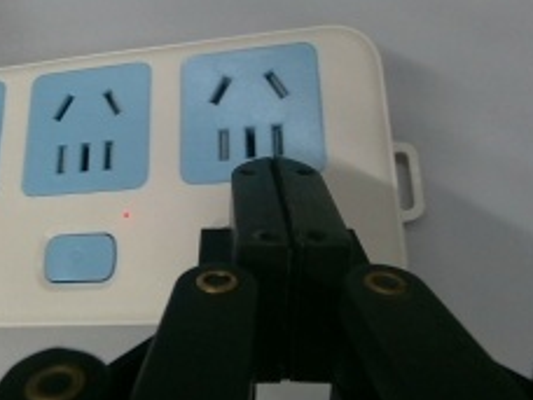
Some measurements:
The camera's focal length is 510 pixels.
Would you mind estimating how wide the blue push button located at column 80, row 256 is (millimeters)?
11 millimeters.
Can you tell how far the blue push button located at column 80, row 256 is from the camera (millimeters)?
119 millimeters.
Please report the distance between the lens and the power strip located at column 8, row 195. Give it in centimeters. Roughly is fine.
13 centimeters.
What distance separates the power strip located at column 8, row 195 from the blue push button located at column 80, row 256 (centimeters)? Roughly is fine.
3 centimeters.
